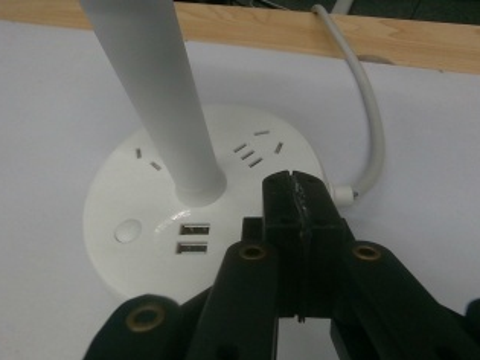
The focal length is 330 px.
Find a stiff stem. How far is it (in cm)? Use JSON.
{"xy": [154, 92], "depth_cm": 10.2}
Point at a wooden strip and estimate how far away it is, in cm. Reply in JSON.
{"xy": [422, 46], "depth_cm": 28.8}
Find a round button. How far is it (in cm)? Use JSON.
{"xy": [128, 229], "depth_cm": 14.8}
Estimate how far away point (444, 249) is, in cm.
15.9
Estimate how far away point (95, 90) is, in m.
0.257
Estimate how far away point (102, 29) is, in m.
0.087
